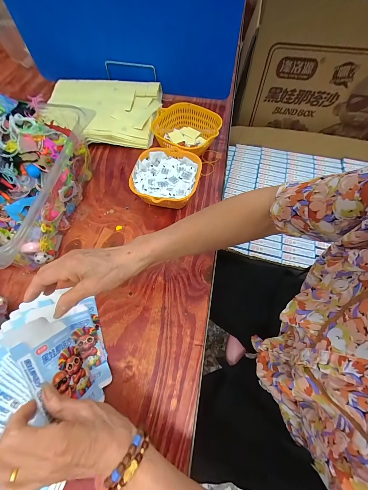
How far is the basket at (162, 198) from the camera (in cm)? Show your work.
Opposite edges: (129, 178), (199, 178)
Actual span ~ 15.2 cm
Span in pixels = 199 - 129 = 70 px
Focal length ~ 220 px
Depth = focal length * actual span / span in pixels = 220 * 15.2 / 70 = 47.8 cm
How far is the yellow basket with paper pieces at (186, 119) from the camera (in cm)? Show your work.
Opposite edges: (154, 119), (218, 135)
Actual span ~ 16.1 cm
Span in pixels = sqrt((218 - 154)**2 + (135 - 119)**2) = 66 px
Depth = focal length * actual span / span in pixels = 220 * 16.1 / 66 = 53.7 cm
